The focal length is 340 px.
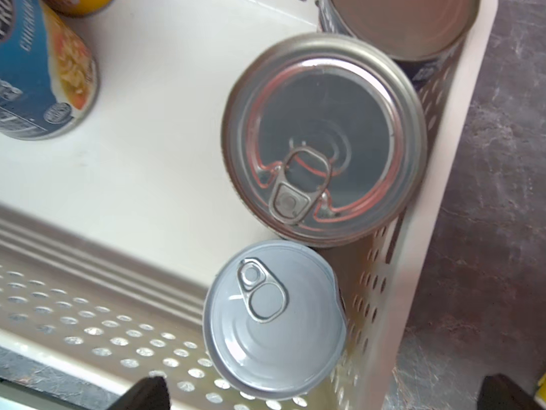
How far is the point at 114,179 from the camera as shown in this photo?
0.262 m

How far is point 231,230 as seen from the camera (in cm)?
24.9

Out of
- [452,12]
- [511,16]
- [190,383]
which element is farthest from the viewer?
[511,16]

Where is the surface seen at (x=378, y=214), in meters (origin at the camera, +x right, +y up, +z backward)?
(0.044, -0.003, -0.135)

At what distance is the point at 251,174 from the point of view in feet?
0.468

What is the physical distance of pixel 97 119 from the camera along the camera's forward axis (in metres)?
0.269

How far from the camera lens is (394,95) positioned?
0.138 metres

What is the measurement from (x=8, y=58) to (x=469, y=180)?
0.297m

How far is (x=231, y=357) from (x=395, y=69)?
0.495ft

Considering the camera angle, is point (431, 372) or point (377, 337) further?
point (431, 372)

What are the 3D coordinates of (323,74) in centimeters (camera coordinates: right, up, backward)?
(2.3, 5.3, -14.4)

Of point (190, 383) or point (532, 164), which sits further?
point (532, 164)

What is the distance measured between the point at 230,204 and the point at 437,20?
168 millimetres

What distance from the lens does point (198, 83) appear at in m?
0.266

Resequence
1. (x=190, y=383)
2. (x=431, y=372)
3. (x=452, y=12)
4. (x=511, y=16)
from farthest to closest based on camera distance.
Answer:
(x=511, y=16)
(x=431, y=372)
(x=190, y=383)
(x=452, y=12)

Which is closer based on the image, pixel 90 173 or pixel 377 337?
pixel 377 337

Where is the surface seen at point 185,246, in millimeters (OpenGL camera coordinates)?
(-60, -28, -250)

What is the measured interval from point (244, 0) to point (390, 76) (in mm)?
180

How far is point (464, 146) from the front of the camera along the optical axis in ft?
0.800

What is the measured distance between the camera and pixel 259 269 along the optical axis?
0.183m

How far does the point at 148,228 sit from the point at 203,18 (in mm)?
156

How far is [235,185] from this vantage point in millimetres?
142

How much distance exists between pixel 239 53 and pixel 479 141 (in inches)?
7.75
